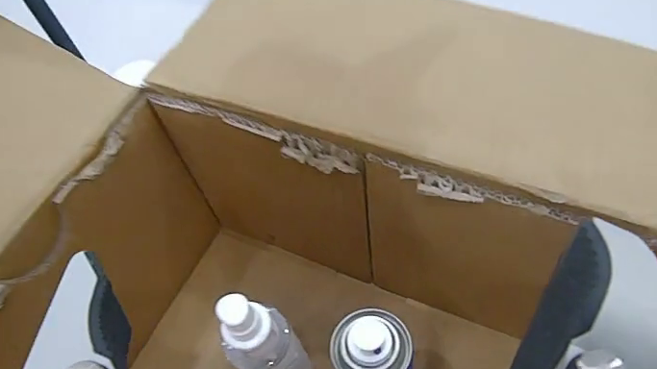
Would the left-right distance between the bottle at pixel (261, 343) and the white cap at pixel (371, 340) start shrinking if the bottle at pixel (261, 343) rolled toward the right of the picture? yes
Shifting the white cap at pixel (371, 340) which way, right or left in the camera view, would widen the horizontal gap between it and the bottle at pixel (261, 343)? right
